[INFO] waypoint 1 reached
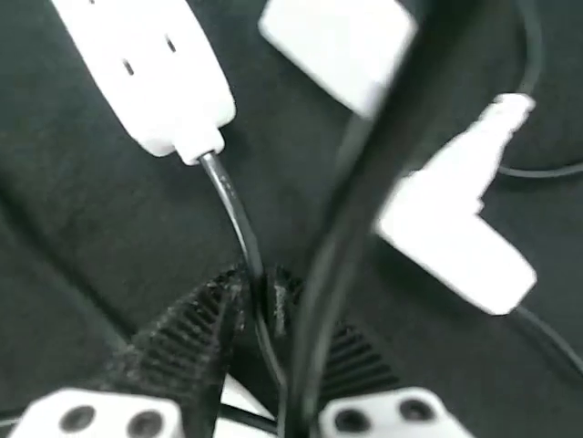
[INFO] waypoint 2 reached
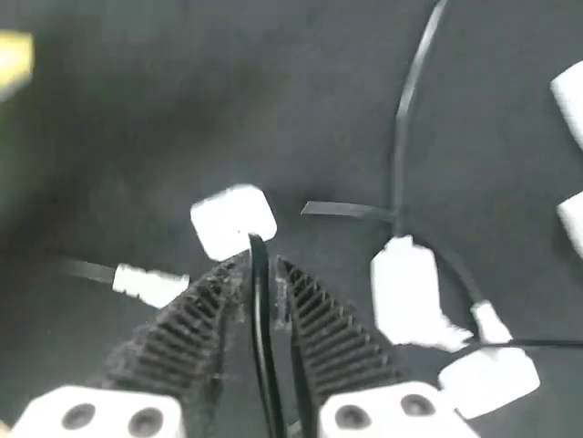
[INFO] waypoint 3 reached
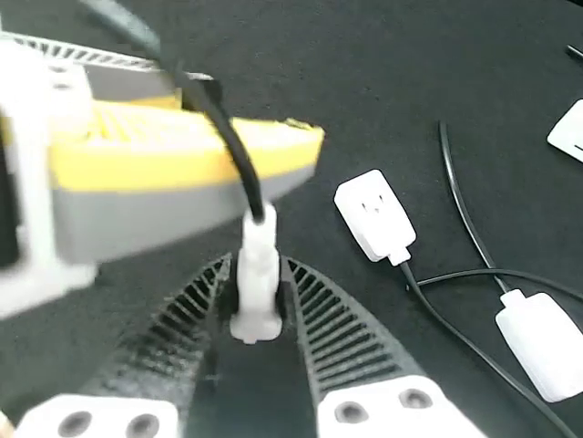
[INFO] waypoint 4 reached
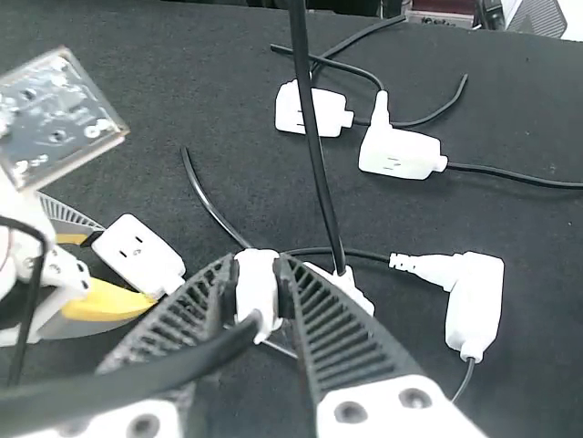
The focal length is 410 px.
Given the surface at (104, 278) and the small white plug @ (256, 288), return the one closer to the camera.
the small white plug @ (256, 288)
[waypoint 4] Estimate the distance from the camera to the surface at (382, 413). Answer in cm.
7.6 centimeters
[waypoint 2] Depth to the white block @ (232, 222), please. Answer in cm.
22.0 centimeters
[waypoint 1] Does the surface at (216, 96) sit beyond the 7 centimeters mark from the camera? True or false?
true
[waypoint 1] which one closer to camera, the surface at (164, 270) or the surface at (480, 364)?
the surface at (164, 270)
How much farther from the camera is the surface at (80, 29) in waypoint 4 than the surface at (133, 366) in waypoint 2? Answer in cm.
26.3 centimeters
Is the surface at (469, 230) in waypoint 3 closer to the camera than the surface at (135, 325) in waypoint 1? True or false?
false
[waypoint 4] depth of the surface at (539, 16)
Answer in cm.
74.7 centimeters
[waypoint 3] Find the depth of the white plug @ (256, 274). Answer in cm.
12.0 centimeters
